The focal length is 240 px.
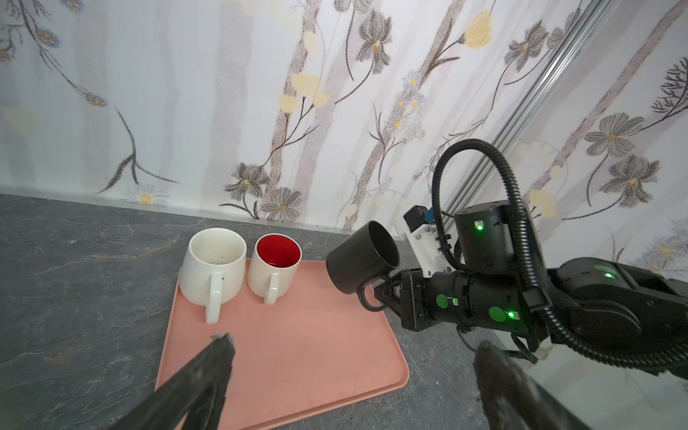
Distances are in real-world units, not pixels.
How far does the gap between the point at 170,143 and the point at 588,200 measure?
0.953 meters

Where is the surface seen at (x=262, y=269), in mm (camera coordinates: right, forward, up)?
(-135, 414, -86)

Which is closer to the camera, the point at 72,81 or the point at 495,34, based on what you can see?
the point at 72,81

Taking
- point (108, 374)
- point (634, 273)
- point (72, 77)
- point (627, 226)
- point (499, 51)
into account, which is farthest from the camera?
point (499, 51)

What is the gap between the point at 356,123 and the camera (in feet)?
1.973

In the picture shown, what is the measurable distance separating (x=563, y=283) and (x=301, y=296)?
0.403 m

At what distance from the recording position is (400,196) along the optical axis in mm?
785

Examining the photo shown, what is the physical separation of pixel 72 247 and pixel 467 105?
2.911 feet

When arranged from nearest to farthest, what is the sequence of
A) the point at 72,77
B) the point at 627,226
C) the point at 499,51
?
the point at 72,77 → the point at 627,226 → the point at 499,51

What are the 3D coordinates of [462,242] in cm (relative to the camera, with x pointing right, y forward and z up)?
(12.8, 25.6, -2.7)

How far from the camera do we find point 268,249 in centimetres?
46.3

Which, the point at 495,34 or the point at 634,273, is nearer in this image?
the point at 634,273

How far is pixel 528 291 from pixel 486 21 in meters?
0.620

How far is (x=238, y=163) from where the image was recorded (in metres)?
0.561

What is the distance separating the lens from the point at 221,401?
9.2 centimetres

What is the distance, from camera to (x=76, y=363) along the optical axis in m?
0.297

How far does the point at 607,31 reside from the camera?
1.892 feet

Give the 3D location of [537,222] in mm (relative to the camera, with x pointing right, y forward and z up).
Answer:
(541, 658, -19)

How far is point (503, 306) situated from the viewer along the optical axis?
0.234m

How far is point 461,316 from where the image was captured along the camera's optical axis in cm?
26.8

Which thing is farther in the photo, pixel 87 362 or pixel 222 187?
pixel 222 187

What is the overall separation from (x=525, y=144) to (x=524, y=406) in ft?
2.802

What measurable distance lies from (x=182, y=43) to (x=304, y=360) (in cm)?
53.4
